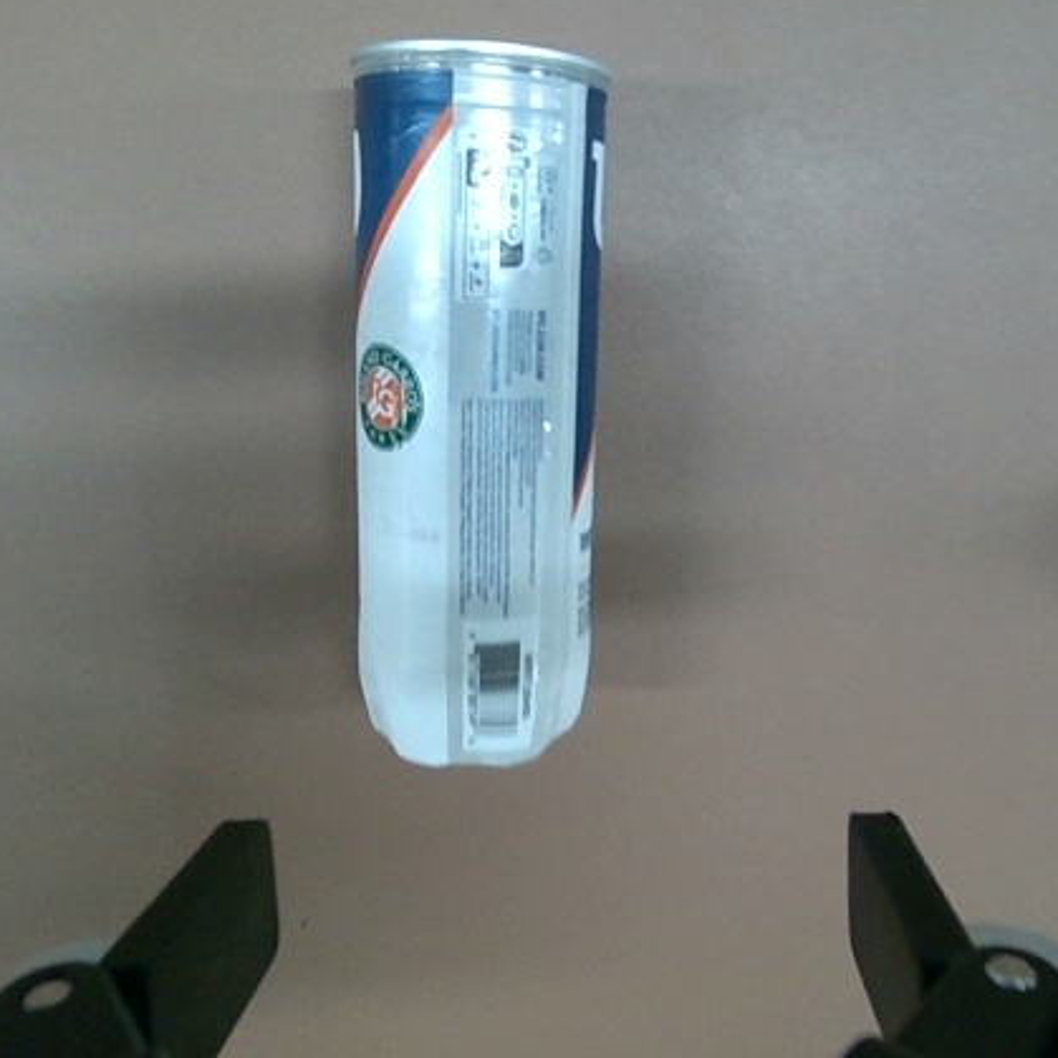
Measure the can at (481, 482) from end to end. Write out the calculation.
Real size ≈ 20.8 cm
Edges: (481, 41), (481, 766)
Size in the image = 766 - 41 = 725 px
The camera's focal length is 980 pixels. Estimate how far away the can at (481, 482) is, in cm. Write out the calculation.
Depth = focal length * real size / size in the image = 980 * 20.8 / 725 = 28.1 cm
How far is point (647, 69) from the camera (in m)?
0.323
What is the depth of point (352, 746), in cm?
37.0
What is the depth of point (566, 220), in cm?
27.4
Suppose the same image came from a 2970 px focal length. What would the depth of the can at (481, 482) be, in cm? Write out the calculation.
Depth = focal length * real size / size in the image = 2970 * 20.8 / 725 = 85.2 cm
